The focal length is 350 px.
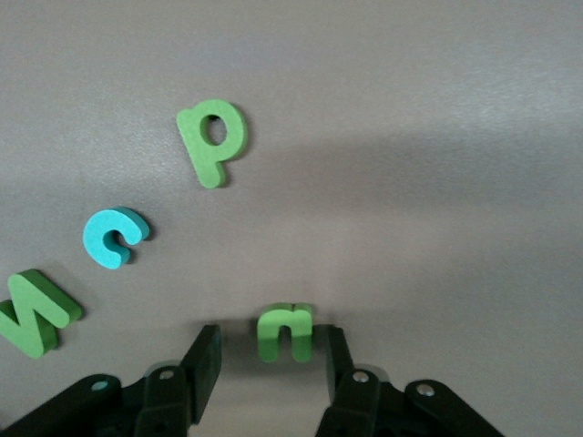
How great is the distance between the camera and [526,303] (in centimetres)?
15.0

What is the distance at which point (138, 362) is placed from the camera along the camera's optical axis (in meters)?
0.16

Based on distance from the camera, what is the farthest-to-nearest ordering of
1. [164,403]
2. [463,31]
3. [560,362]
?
[560,362] → [463,31] → [164,403]

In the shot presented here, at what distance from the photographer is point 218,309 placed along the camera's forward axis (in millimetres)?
156

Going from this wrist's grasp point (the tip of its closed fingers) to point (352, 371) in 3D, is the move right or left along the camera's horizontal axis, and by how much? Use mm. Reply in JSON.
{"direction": "right", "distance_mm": 30}

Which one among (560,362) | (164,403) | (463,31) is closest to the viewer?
(164,403)

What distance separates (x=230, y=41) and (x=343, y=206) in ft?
0.26

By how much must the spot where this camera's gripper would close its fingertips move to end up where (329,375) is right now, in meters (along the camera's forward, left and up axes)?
(-0.023, -0.024, 0.001)

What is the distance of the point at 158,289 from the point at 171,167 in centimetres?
5.4

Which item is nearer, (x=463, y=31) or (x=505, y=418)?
(x=463, y=31)

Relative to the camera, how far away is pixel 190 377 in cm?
12.5

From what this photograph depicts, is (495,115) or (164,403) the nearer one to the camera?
(164,403)

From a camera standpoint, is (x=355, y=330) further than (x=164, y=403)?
Yes

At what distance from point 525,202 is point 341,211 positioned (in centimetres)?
7.5

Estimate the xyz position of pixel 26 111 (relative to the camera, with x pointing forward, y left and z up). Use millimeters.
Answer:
(144, 110, 46)

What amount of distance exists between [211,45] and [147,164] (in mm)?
54

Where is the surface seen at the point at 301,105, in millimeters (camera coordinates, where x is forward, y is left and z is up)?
(140, -3, 47)

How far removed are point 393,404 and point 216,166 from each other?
0.10 m

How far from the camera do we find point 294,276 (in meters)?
0.15

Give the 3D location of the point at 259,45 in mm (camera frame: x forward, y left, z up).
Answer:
(137, 14, 69)

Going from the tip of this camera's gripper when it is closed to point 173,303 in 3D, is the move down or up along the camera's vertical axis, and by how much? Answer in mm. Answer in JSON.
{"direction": "up", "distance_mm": 26}

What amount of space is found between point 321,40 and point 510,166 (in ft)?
0.30

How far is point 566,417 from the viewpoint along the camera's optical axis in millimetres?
159

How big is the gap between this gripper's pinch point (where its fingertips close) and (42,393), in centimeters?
11.1

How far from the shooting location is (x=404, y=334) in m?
0.15

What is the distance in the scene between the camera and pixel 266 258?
0.496 feet

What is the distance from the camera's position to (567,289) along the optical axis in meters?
0.15
